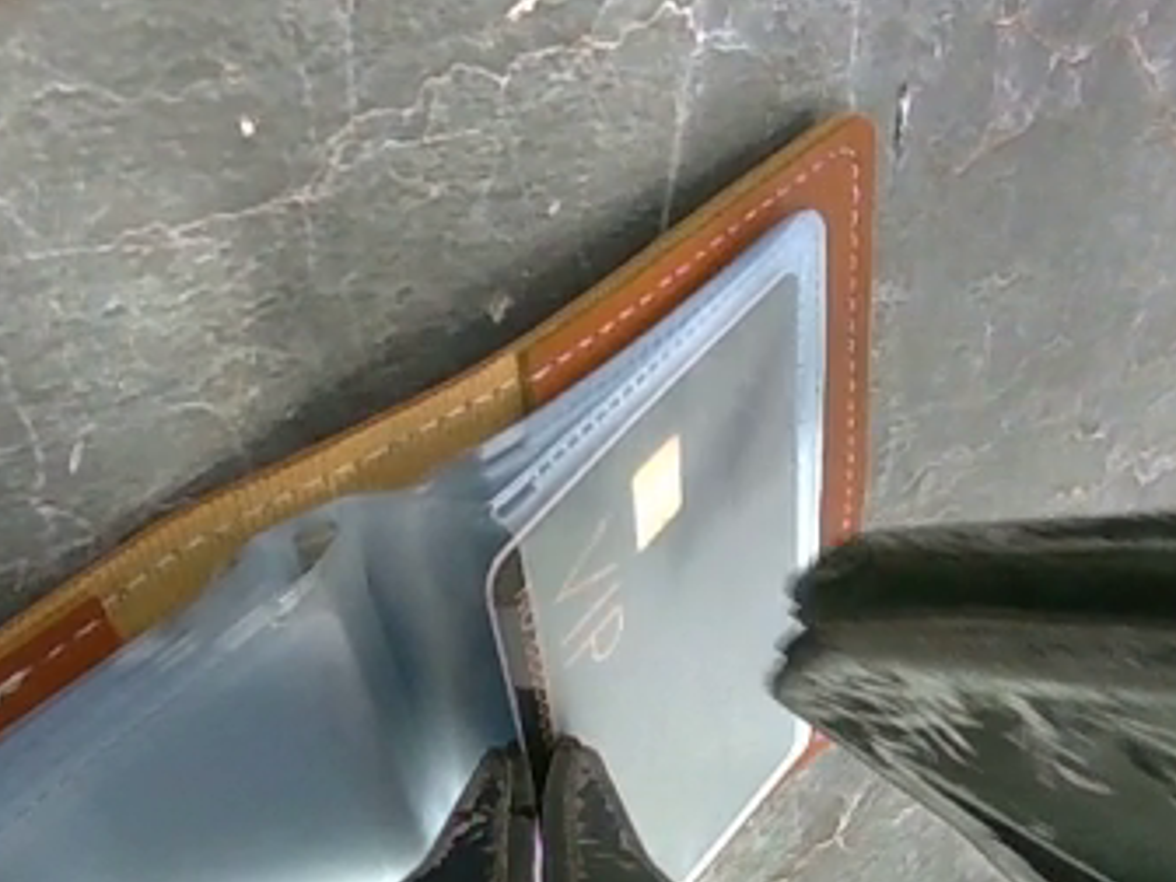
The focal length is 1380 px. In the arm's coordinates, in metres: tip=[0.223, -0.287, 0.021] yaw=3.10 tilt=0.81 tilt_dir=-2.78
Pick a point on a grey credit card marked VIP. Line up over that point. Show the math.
Grey credit card marked VIP: pixel (666, 586)
Where the gripper would land: (454, 730)
Error right in the image ≈ 0.026 m
Error up in the image ≈ 0.012 m
Image right, in the arm's axes = (cos(yaw), sin(yaw)) = (cos(3.10), sin(3.10)) = (-0.999, 0.042)
Image up, in the arm's axes = (-sin(yaw), cos(yaw)) = (-0.042, -0.999)
Move = error right × image right + error up × image up = 0.026 × (-0.999, 0.042) + 0.012 × (-0.042, -0.999) = (-0.026, -0.011) m
New position = tip + move = (0.223, -0.287) + (-0.026, -0.011) = (0.197, -0.298) m
Length of the move = √((-0.026)² + (-0.011)²) = 0.028 m
Lined up before the move (within 0.02 m)? 0.028 ≥ 0.02, so no
